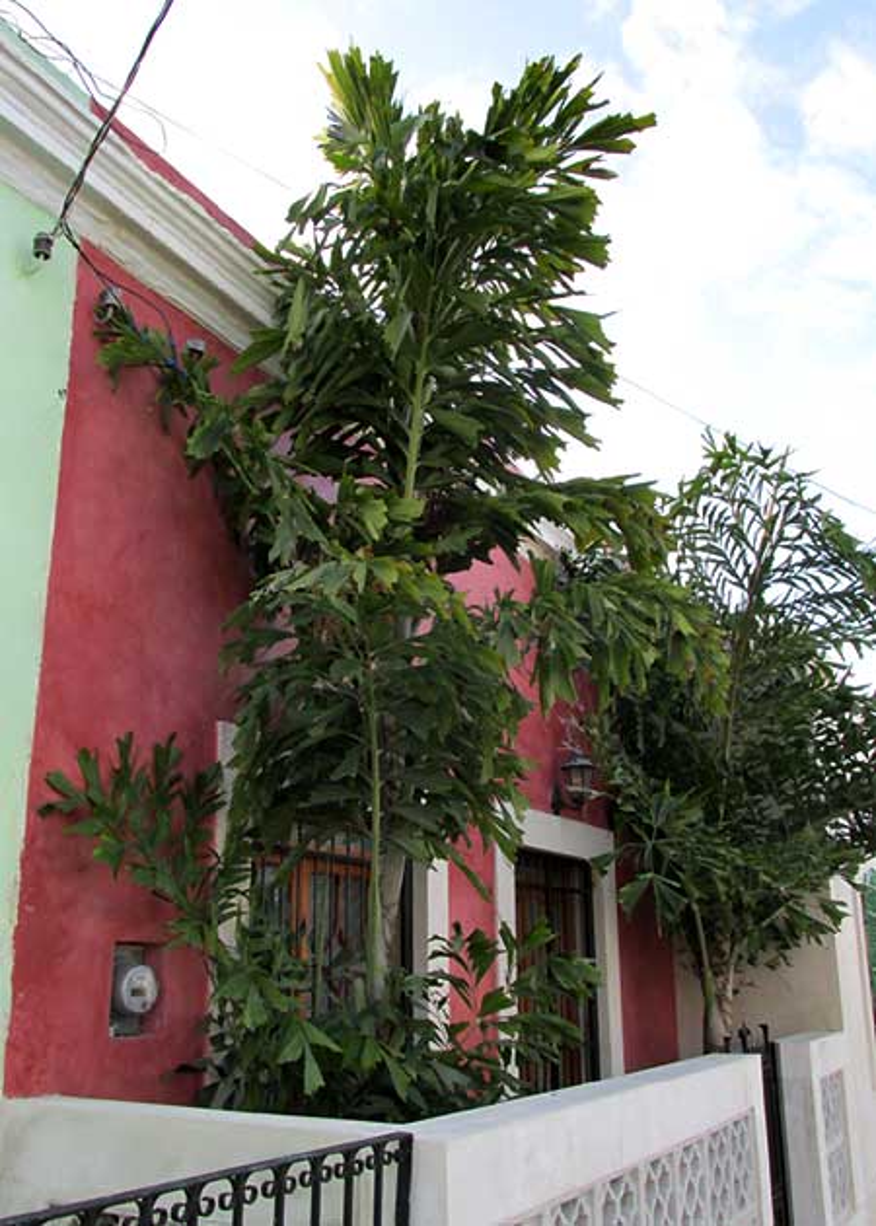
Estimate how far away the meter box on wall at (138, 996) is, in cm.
399.2
